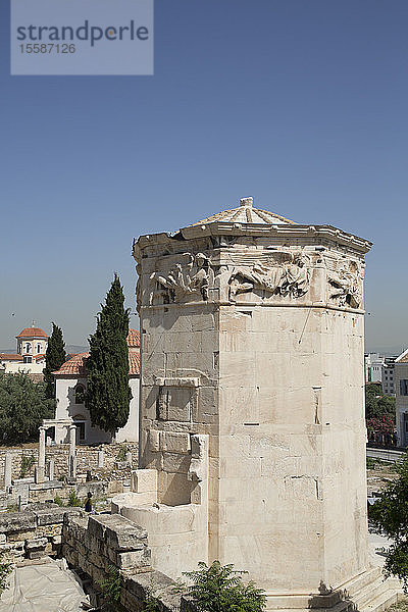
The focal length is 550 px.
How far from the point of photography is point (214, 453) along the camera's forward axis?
831cm

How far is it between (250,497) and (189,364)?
222 cm

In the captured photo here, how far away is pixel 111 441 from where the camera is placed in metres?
32.0

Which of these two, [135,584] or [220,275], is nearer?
[135,584]

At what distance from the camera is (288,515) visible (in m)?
8.27

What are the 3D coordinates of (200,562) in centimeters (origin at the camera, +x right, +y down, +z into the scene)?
(-5, 353, 755)

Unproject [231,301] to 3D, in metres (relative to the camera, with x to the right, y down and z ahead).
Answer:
(0.42, -0.07, 8.45)

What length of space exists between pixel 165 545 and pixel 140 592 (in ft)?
3.80

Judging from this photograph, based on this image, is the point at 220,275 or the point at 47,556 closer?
the point at 220,275

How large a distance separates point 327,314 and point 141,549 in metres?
4.43

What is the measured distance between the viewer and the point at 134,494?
8.90m

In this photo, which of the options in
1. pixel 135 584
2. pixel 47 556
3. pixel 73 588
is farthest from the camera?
pixel 47 556

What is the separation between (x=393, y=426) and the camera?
4834 cm

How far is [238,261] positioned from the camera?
28.0 feet

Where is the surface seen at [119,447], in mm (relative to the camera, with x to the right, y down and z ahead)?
(-4505, 7563, 29359)

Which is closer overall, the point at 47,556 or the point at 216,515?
the point at 216,515

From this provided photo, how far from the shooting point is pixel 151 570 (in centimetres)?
748

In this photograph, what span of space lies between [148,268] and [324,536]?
512 centimetres

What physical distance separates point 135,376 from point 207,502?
26316 mm

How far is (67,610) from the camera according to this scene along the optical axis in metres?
7.71

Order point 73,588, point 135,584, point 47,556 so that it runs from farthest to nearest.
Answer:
1. point 47,556
2. point 73,588
3. point 135,584

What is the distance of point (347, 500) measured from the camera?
8.85m

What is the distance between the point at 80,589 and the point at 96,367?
23.3 meters
